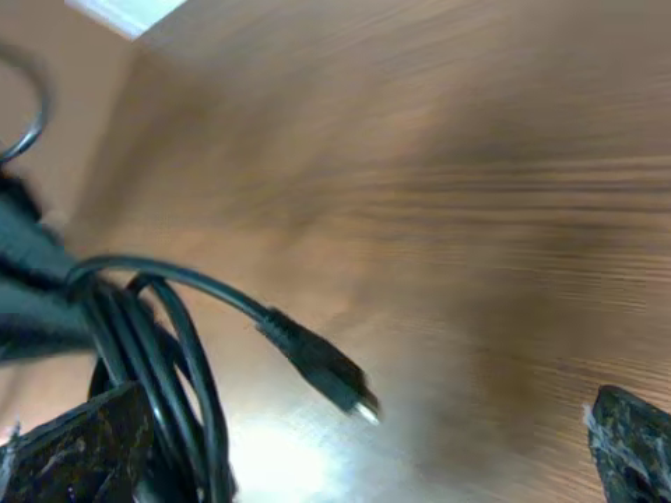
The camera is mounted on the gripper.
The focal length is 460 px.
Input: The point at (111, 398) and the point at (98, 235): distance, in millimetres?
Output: My estimate is 795 millimetres.
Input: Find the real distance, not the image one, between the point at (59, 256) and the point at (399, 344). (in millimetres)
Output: Approximately 179 millimetres.
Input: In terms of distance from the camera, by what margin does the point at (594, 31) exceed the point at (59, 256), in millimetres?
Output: My estimate is 42 millimetres.
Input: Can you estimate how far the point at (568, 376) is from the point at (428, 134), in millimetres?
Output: Around 181 millimetres.
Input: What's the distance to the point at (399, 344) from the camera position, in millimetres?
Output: The point at (399, 344) sits about 273 millimetres away.
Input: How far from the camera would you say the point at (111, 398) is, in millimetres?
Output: The depth is 85 millimetres.
